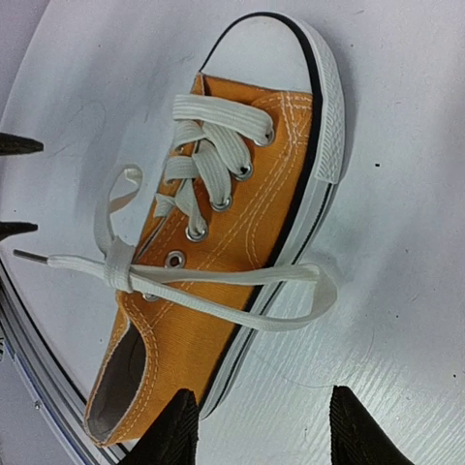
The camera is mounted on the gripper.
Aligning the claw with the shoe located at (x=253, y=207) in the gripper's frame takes 0.7 cm to the left and 3.4 cm up.
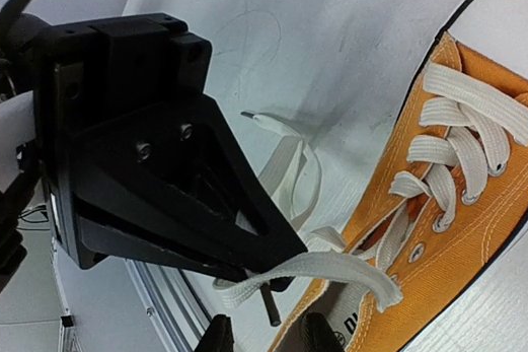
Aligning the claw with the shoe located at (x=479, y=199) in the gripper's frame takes 8.6 cm to the right and 1.3 cm up.
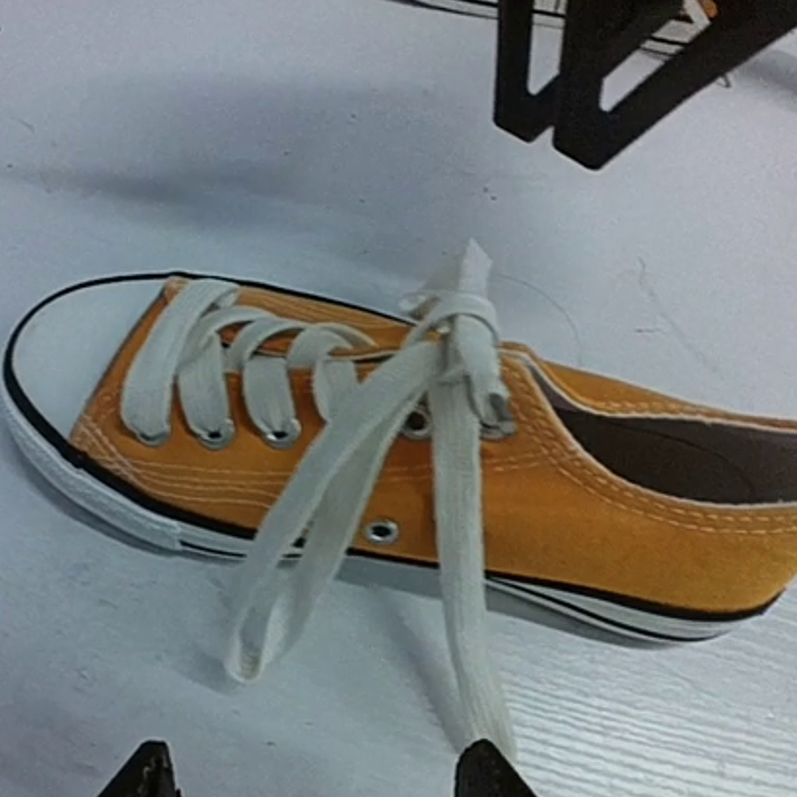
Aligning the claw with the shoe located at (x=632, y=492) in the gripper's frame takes 7.0 cm to the right and 1.4 cm up.
